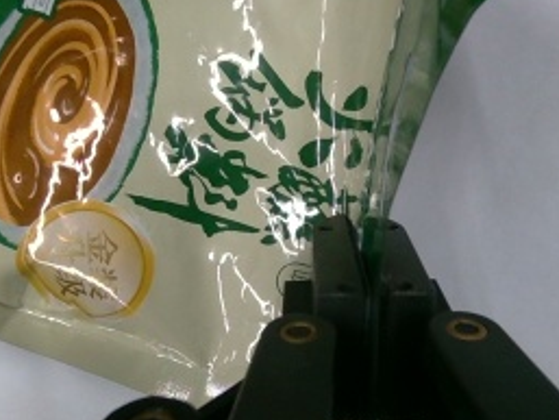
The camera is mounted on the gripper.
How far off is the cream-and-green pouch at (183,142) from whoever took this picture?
11.5 centimetres

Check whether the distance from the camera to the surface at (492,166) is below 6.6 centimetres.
no

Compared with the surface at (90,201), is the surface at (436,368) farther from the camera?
no

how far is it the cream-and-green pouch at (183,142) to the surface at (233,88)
1.8 centimetres

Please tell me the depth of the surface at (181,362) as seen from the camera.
11.8 centimetres

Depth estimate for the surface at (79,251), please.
11.0 centimetres

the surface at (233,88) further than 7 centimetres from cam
yes

